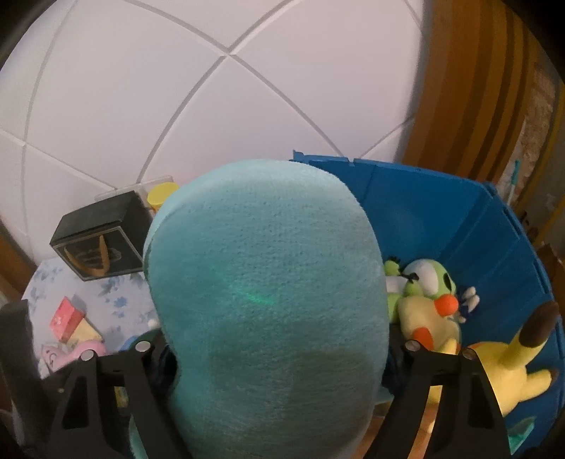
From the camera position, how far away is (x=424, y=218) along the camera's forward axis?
1.104ft

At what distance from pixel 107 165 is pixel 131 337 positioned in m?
0.406

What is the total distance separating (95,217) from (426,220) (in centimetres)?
69.3

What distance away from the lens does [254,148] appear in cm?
46.1

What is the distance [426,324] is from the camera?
0.823 ft

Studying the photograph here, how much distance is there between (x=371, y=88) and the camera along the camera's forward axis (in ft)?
1.248

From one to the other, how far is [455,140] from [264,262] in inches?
24.18

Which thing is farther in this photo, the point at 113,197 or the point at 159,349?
the point at 113,197

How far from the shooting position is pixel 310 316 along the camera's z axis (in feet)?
0.190

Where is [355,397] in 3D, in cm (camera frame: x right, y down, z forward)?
(2.6, 5.4, 5.7)

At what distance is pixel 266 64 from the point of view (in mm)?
320

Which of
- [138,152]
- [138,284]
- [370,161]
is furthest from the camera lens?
[138,284]

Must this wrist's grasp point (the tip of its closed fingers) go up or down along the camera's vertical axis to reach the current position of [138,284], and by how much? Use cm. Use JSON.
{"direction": "down", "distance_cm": 7.9}

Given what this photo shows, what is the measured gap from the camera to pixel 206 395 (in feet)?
0.180

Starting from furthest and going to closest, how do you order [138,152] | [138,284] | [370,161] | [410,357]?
[138,284] > [138,152] > [370,161] > [410,357]

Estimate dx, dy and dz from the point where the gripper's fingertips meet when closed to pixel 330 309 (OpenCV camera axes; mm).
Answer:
(14, -16, -70)

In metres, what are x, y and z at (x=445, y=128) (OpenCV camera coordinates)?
(0.393, -0.261, 0.356)

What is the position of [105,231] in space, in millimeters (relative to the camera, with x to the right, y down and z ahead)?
(-371, -15, 359)

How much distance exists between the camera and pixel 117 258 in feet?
1.392

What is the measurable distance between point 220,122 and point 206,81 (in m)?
0.098

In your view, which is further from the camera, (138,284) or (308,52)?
(138,284)

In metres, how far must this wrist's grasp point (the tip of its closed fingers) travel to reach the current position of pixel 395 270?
0.366

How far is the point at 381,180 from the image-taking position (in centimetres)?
28.8

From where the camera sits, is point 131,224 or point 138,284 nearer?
point 131,224

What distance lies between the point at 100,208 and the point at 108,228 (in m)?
0.088

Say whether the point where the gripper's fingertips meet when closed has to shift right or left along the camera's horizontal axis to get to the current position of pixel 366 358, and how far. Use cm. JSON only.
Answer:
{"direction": "right", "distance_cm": 2.8}

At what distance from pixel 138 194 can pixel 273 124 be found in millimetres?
365
